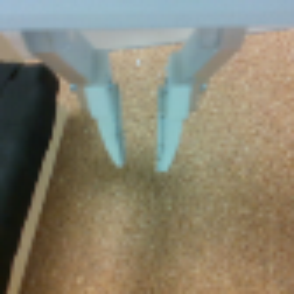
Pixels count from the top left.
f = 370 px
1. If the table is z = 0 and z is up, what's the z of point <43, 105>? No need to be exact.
around 15 centimetres
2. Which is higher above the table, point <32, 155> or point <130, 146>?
point <32, 155>
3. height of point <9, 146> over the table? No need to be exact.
around 16 centimetres
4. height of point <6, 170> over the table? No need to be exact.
around 16 centimetres
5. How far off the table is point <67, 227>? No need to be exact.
around 0 centimetres
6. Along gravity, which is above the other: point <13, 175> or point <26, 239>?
point <13, 175>
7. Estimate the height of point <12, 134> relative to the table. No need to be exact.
around 16 centimetres
